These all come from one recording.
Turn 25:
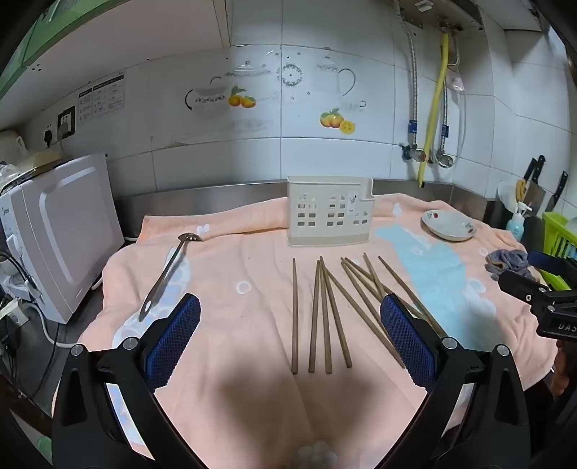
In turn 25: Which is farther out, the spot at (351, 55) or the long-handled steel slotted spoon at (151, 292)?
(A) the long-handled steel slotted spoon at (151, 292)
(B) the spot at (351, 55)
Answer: B
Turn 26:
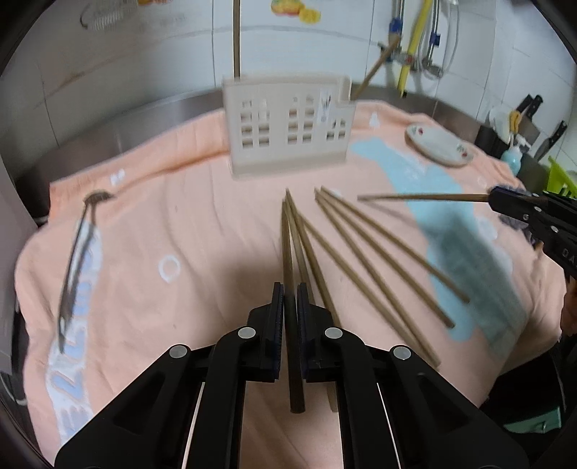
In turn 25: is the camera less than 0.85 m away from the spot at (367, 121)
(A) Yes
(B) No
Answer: A
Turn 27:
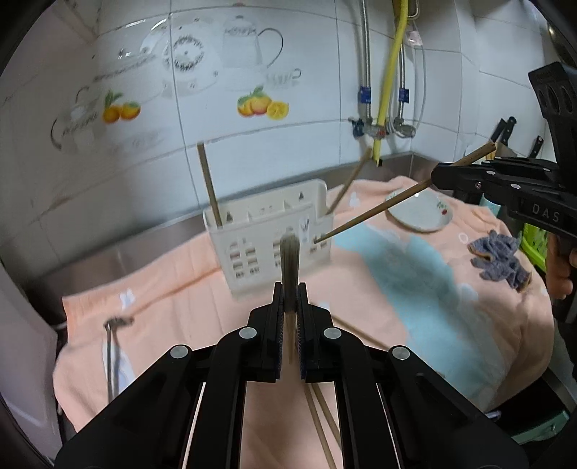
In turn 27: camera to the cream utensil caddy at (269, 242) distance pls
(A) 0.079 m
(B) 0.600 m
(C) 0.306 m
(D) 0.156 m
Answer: C
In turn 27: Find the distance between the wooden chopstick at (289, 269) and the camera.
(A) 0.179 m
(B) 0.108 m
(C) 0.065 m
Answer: B
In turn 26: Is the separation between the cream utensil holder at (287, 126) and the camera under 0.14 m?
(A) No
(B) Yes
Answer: A
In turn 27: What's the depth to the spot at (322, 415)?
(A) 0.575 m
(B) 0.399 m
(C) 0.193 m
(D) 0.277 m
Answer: C
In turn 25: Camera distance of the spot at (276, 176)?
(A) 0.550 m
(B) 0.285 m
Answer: A
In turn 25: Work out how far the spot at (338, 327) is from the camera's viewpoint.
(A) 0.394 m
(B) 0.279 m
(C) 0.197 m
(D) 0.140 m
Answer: B
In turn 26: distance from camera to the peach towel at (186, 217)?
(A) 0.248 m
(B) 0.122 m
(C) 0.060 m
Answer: A
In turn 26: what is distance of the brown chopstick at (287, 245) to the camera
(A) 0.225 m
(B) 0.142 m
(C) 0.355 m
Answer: A
